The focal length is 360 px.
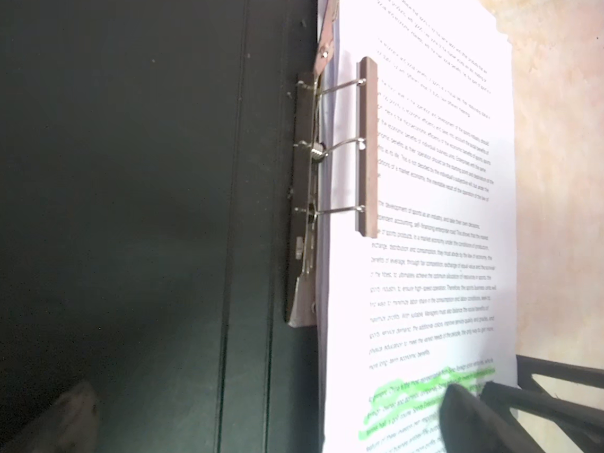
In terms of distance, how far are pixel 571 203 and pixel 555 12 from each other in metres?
0.205

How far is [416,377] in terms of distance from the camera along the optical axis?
0.200 meters

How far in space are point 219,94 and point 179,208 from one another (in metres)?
0.041

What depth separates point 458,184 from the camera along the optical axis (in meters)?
0.237

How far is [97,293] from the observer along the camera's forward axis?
0.094 m

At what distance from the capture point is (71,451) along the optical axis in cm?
8.2

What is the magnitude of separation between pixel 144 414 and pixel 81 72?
0.093m

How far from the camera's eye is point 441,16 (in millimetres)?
230

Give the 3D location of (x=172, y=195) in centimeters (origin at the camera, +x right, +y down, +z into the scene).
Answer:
(-4.2, -0.9, 10.9)

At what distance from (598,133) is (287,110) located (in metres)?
0.599

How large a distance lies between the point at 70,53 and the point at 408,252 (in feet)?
0.556

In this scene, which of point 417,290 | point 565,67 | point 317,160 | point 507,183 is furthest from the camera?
point 565,67

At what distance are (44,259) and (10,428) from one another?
1.48 inches

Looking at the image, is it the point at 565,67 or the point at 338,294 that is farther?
the point at 565,67

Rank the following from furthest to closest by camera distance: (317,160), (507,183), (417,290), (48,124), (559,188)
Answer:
(559,188) > (507,183) > (417,290) > (317,160) > (48,124)

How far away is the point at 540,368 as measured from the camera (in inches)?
11.04

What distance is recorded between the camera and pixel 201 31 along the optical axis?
4.55 inches

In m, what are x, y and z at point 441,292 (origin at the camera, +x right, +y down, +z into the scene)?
(0.080, 0.035, 0.220)

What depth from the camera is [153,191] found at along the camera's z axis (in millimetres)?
105

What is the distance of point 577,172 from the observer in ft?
1.522

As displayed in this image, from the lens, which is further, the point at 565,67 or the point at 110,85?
the point at 565,67

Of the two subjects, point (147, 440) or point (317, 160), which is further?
point (317, 160)

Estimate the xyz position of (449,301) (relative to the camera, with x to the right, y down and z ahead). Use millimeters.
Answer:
(86, 41, 226)
